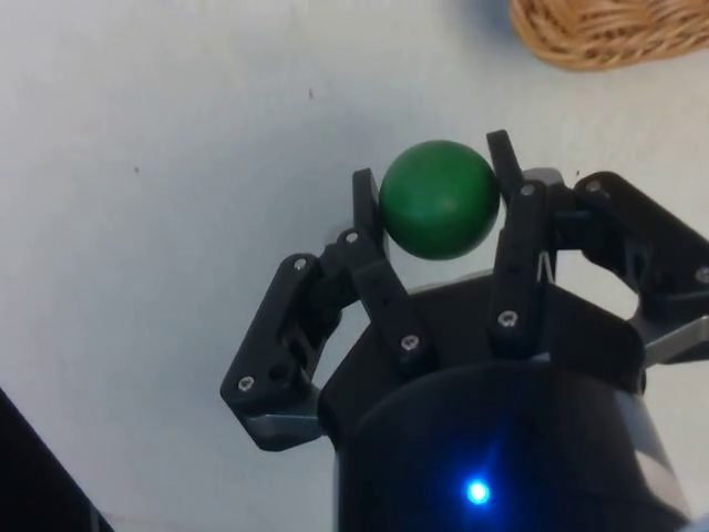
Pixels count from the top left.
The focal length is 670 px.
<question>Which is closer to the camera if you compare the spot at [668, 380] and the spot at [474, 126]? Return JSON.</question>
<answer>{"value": "spot at [474, 126]"}</answer>
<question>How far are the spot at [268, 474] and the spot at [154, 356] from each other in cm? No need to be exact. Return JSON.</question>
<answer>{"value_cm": 15}</answer>
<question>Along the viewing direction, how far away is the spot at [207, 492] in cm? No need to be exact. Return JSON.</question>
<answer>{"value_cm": 59}</answer>
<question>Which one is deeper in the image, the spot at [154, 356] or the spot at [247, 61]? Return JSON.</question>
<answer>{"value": "spot at [154, 356]"}</answer>
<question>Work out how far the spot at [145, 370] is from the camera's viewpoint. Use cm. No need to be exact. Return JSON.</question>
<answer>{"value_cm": 50}</answer>
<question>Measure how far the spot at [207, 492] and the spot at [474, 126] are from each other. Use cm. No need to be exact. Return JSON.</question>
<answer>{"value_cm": 40}</answer>
